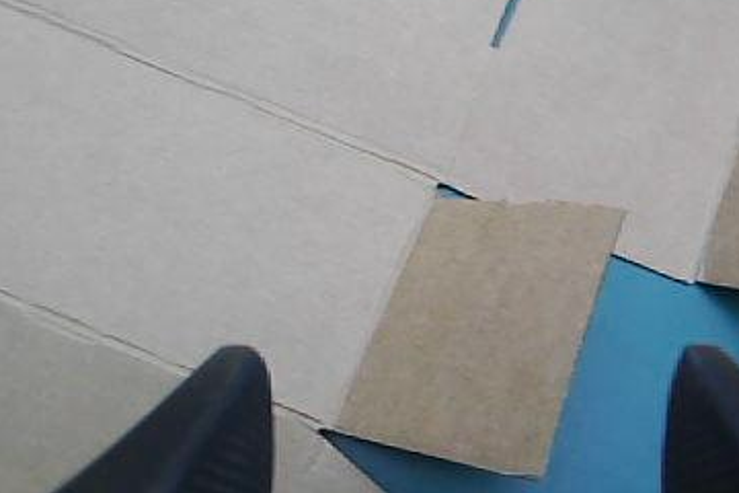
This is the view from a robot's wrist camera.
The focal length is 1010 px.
What is the depth gap between the gripper fingertips and the board at (212,13), along the approach direction only? Round it. Answer in a sentence.
Measured along the approach axis, the fingertips are short of the board at (212,13) by 29 centimetres.

does the tool need to go right to center on the board at (212,13)
Yes or no?
no

